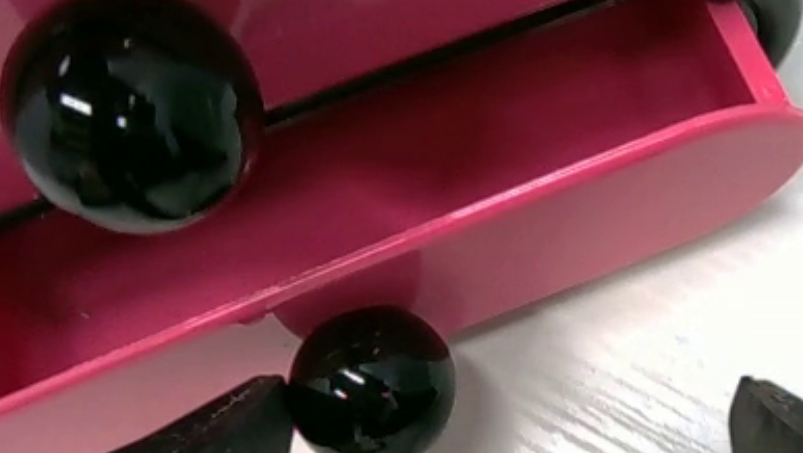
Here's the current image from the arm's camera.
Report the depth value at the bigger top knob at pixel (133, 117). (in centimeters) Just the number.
9.8

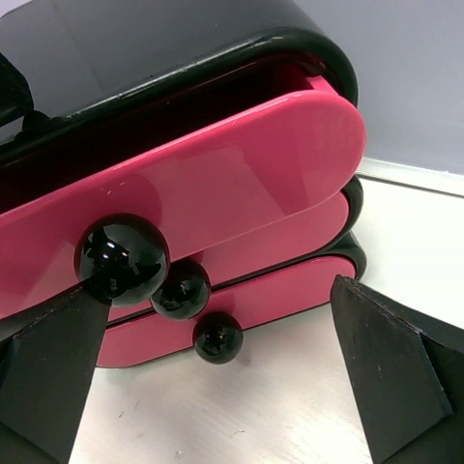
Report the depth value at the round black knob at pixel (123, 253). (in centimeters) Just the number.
11.9

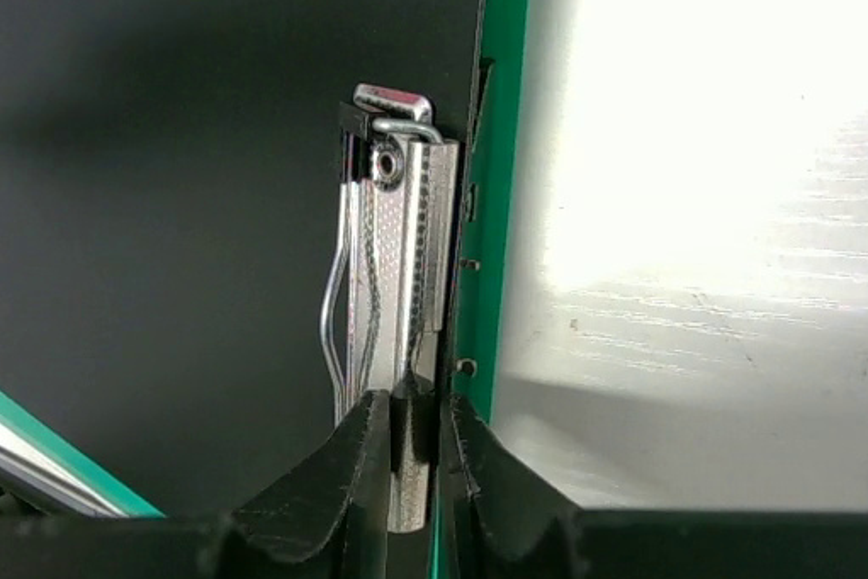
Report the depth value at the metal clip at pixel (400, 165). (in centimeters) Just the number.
13.1

